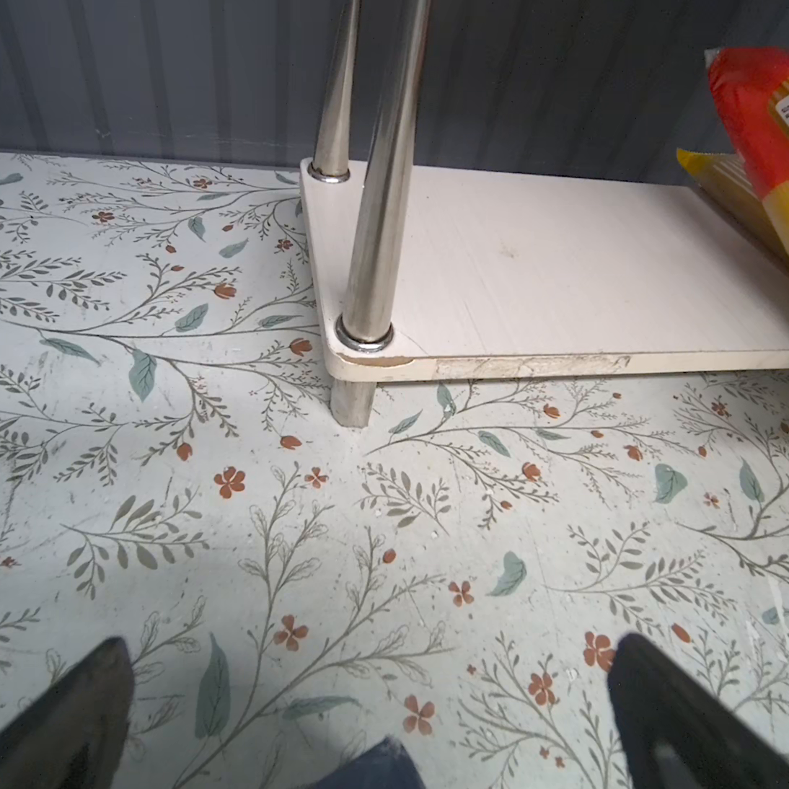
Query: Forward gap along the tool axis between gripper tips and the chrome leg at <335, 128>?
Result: Measured along the approach axis, the fingertips are short of the chrome leg at <335, 128> by 11.7in.
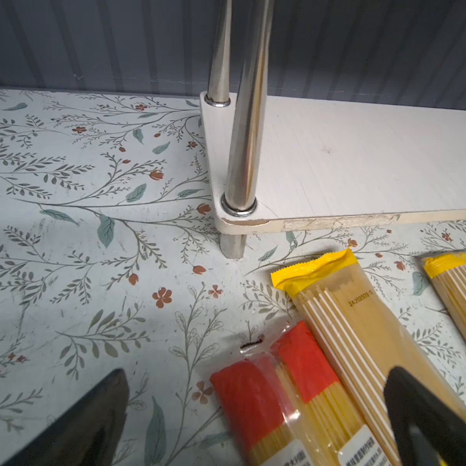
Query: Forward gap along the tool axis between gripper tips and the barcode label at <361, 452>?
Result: Measured along the approach axis, the fingertips are short of the barcode label at <361, 452> by 1.0in.
